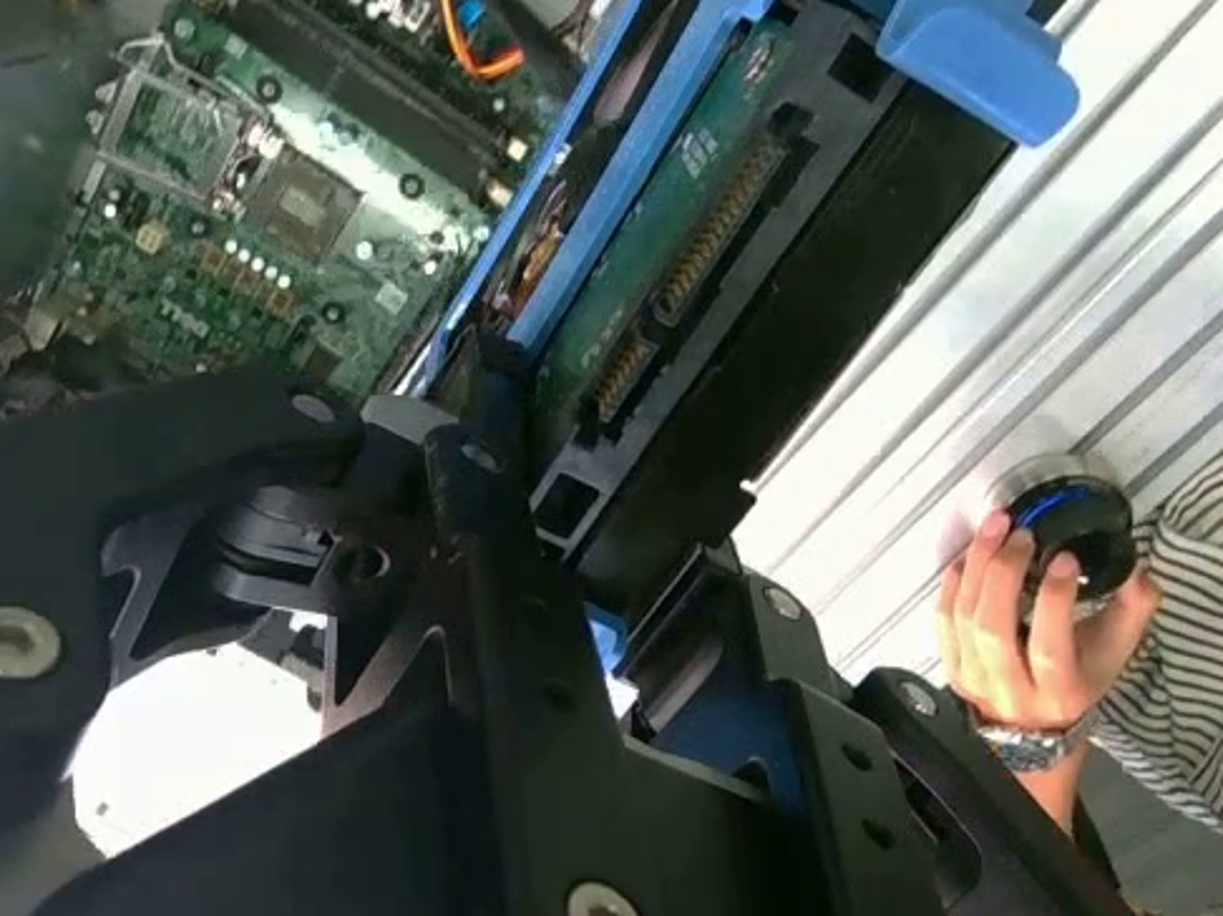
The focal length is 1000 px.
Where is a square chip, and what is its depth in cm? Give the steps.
Location: (303, 205)
Endpoints: (263, 179), (340, 231)
Size in the image = √((340 - 263)² + (231 - 179)²) = 93 px
True size ≈ 4.2 cm
Depth = focal length × true size / size in the image = 1000 × 4.2 / 93 = 45.2 cm
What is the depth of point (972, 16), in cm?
9.7
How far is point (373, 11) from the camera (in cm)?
41.3
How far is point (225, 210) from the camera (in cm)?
46.8
